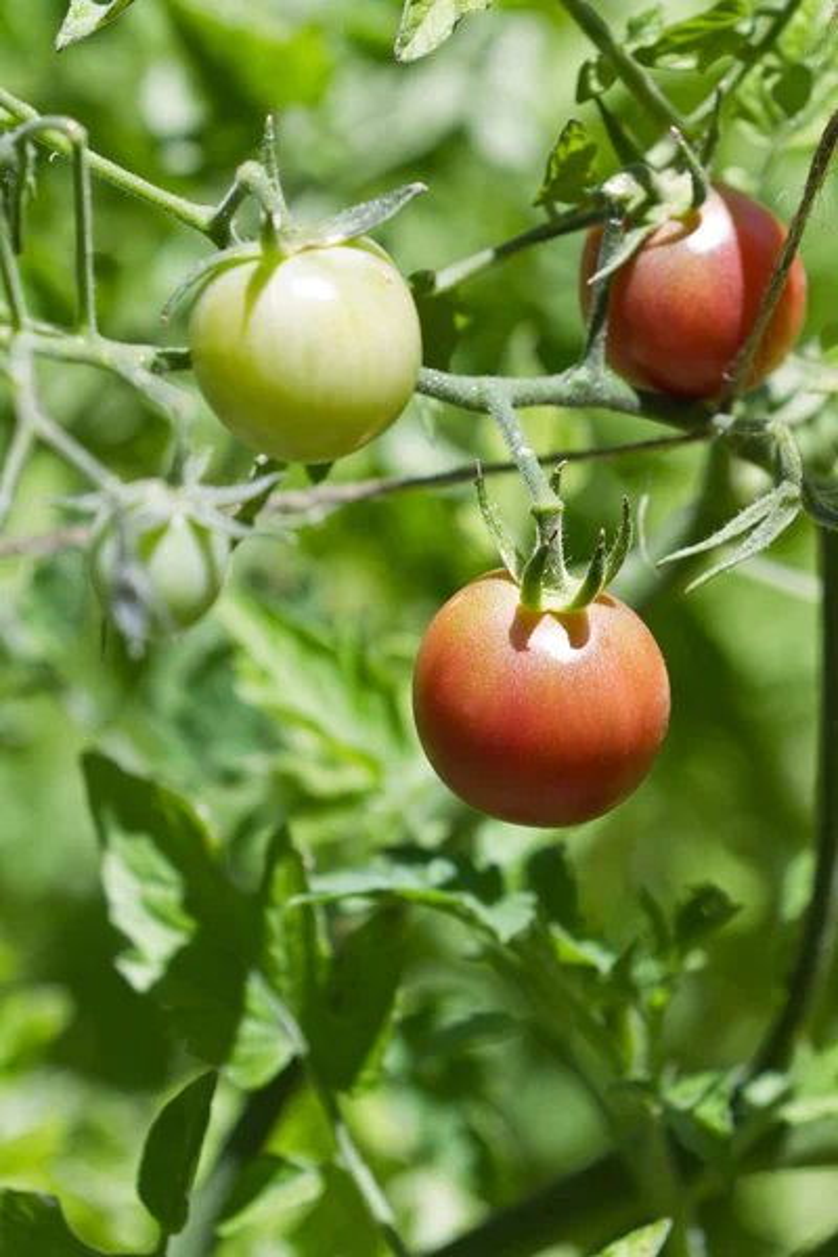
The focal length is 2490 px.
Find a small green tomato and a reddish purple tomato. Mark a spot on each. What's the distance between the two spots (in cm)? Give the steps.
Small green tomato: pixel (306, 350), depth: about 29.4 cm
Reddish purple tomato: pixel (539, 704), depth: about 31.4 cm
Difference in the image plane: about 5.1 cm
Depth difference = 31.4 - 29.4 = 2.0 cm
Straight-line distance = sqrt(difference in the image plane^2 + depth difference^2) = sqrt(5.1^2 + 2.0^2) = 5.5 cm
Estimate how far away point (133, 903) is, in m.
0.388
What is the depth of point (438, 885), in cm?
36.3
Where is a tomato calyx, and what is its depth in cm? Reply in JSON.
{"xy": [290, 231], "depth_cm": 29.9}
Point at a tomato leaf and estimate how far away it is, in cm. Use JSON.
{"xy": [185, 927], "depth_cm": 38.9}
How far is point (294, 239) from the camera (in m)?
0.299
